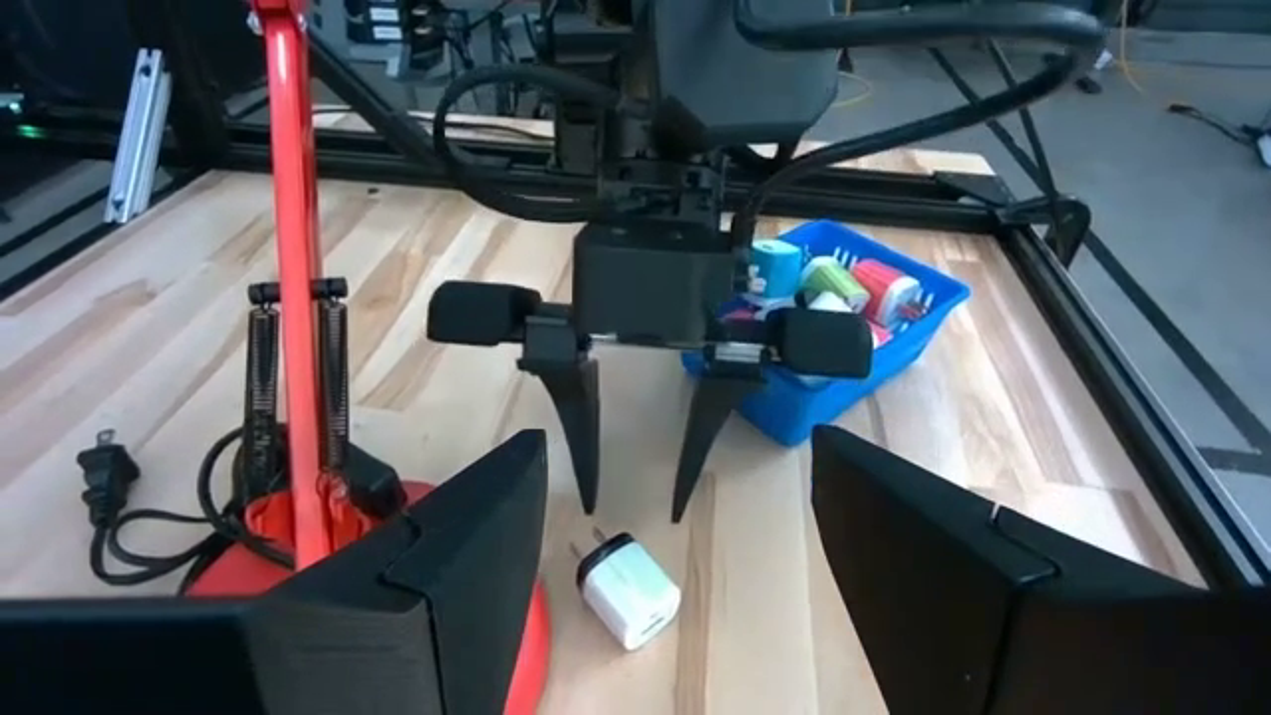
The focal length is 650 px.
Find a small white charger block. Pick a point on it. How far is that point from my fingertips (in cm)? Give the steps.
Where the fingertips would meet: pixel (694, 464), depth ≈ 10.9 cm
Small white charger block: pixel (628, 588), depth ≈ 26.3 cm
Forward = object depth - fingertip depth = 26.3 - 10.9 = 15.4 cm
Right of the fingertips ≈ -1.2 cm
Down from the fingertips ≈ 7.7 cm
Straight-line distance = √(forward² + right² + down²) = √(15.4² + (-1.2)² + 7.7²) = 17.3 cm
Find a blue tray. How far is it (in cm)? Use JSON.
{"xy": [787, 408], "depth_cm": 34.6}
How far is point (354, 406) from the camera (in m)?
0.376
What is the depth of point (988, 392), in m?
0.402
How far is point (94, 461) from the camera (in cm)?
31.1
